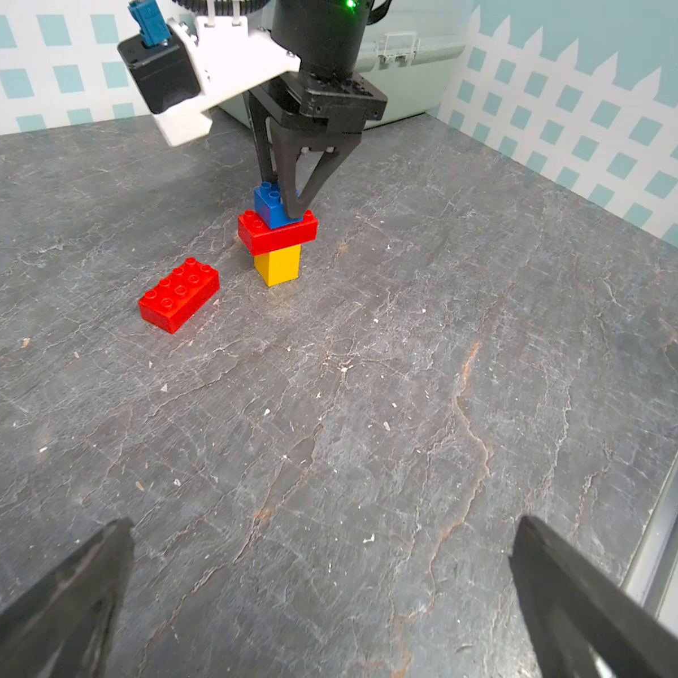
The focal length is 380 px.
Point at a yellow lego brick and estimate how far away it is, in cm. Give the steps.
Pixel: (277, 264)
Edges: (258, 272), (299, 261)
Apparent size = sqrt((299 - 258)^2 + (272 - 261)^2) = 42 px
Real size ≈ 3.9 cm
Depth = focal length * real size / apparent size = 380 * 3.9 / 42 = 35.3 cm
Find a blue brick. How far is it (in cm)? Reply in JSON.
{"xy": [269, 208], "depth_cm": 30.4}
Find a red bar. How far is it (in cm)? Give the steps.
Pixel: (179, 295)
Edges: (150, 322), (208, 265)
Apparent size = sqrt((208 - 150)^2 + (322 - 265)^2) = 81 px
Real size ≈ 6.5 cm
Depth = focal length * real size / apparent size = 380 * 6.5 / 81 = 30.5 cm
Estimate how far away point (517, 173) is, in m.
0.598
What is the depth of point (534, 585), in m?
0.088
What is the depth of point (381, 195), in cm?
49.4
